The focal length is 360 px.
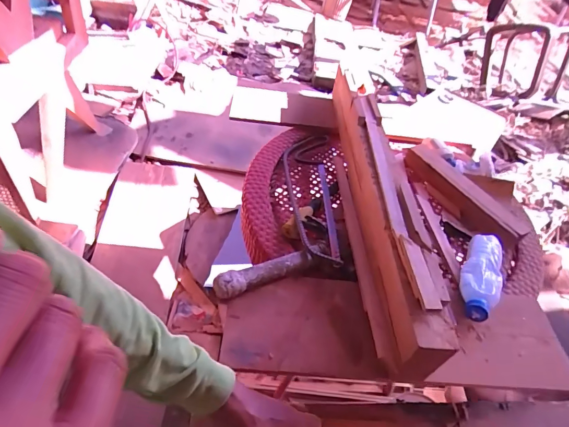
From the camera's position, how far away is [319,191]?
0.750m

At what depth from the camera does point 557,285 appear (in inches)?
55.01

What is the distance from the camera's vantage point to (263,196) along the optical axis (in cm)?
71.0

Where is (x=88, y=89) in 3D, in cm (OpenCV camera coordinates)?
(-98.6, -62.6, 182.7)

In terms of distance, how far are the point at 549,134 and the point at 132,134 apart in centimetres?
207.8

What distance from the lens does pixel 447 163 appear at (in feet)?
2.716

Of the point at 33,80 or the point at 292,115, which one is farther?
the point at 33,80

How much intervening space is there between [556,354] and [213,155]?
1506 millimetres

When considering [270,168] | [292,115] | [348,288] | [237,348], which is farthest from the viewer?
[292,115]

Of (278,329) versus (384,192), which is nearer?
(278,329)

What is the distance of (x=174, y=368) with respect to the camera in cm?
36.8

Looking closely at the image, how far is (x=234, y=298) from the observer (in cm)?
52.5

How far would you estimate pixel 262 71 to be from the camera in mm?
2696

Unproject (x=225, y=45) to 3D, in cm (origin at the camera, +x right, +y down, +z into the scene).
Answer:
(-42.7, -122.1, 264.2)

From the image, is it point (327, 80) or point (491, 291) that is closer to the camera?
point (491, 291)

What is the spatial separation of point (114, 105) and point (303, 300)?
1689mm

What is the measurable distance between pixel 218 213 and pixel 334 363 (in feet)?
3.773

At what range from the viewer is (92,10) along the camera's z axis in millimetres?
2269

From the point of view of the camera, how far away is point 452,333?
42.7 centimetres

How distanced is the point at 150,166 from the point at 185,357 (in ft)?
4.420

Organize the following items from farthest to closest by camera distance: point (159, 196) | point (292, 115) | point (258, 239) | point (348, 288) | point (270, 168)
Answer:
1. point (159, 196)
2. point (292, 115)
3. point (270, 168)
4. point (258, 239)
5. point (348, 288)

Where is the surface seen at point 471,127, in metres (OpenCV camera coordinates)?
(0.565, -0.259, 1.097)

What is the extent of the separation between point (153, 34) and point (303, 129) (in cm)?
181.7
